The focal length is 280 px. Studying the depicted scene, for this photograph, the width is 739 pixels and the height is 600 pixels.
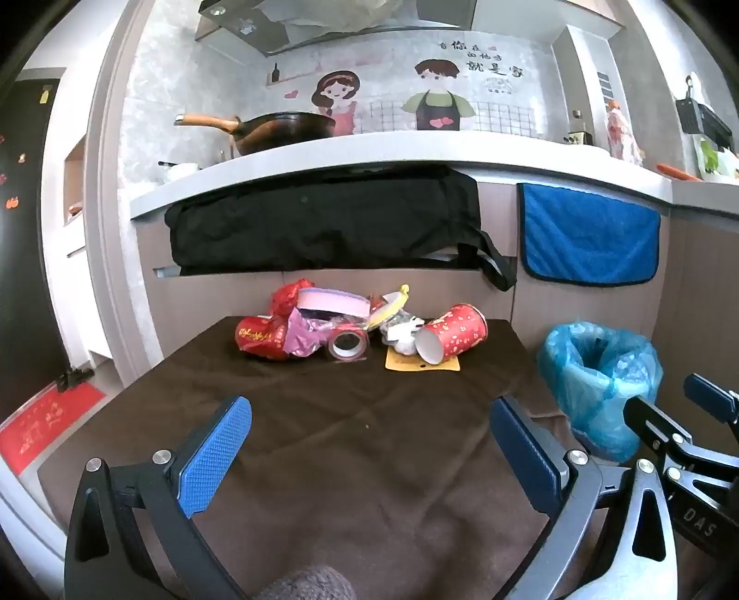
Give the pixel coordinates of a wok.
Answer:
[281,129]

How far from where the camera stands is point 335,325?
1.255ft

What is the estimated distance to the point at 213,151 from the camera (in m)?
0.85

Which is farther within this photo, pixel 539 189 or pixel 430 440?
pixel 539 189

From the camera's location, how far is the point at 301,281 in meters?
0.48

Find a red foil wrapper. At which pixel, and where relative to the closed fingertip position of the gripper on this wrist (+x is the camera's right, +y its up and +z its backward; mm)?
(260, 335), offset (-157, 0, -256)

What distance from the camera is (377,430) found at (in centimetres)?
26.0

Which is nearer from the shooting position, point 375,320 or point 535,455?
point 535,455

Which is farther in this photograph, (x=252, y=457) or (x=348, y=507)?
(x=252, y=457)

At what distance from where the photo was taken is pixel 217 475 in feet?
0.24

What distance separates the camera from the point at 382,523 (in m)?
0.16

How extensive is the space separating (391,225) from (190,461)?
0.46 meters

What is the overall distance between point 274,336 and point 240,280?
0.877 feet

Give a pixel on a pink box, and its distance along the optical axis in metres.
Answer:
[333,303], 0.393 metres

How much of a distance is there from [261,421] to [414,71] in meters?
1.19

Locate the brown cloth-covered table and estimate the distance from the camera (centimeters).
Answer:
(369, 438), 25.0 centimeters

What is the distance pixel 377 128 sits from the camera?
904 millimetres

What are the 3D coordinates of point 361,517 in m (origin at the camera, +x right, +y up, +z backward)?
(-0.006, -0.151, -0.169)

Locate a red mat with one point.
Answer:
[41, 429]

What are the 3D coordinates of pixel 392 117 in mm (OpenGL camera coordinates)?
(82, 721, -878)

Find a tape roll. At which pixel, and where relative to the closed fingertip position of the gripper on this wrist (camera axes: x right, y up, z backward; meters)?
(347, 344), offset (-0.032, -0.011, -0.263)

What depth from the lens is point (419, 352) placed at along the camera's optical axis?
37.6cm

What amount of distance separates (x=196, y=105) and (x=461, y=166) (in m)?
1.00
